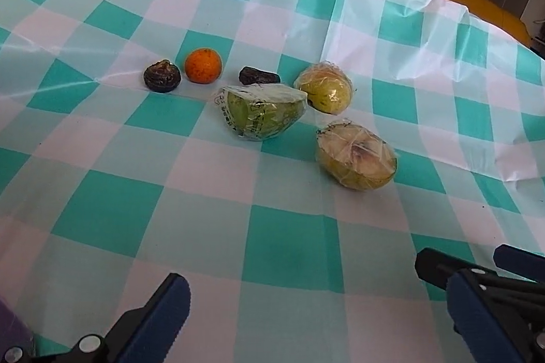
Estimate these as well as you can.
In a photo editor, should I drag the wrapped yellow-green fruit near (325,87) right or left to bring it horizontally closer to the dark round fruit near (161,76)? left
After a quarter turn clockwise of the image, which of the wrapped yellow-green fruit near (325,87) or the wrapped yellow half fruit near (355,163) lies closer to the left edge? the wrapped yellow half fruit
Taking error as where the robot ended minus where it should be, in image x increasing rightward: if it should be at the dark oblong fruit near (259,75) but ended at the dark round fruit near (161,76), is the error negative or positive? negative
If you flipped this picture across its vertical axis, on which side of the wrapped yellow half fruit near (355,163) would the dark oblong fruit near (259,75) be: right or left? right
